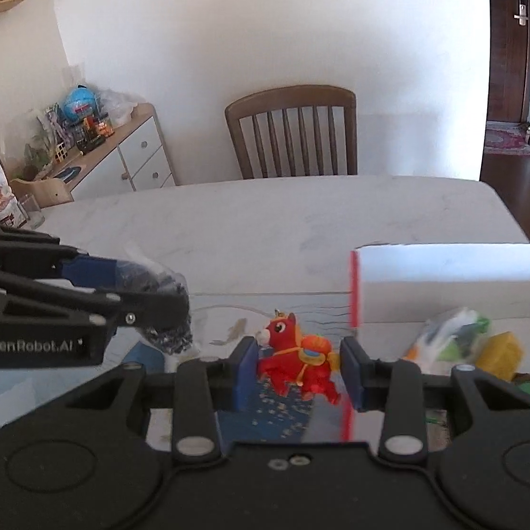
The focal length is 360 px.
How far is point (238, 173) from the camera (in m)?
1.397
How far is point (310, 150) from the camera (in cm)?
124.4
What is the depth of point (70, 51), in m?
1.016
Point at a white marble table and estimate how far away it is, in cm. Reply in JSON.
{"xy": [261, 223], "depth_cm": 56.2}
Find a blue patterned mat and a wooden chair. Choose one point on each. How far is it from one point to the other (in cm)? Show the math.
Blue patterned mat: at (270, 418), depth ~ 32.1 cm
Wooden chair: at (294, 133), depth ~ 120.8 cm
Difference in the image plane ~ 61.1 cm
Depth difference = 120.8 - 32.1 = 88.7 cm
Total distance = sqrt(difference in the image plane**2 + depth difference**2) = sqrt(61.1**2 + 88.7**2) = 107.7 cm
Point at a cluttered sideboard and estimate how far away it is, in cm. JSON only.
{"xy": [118, 156], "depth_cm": 100.7}
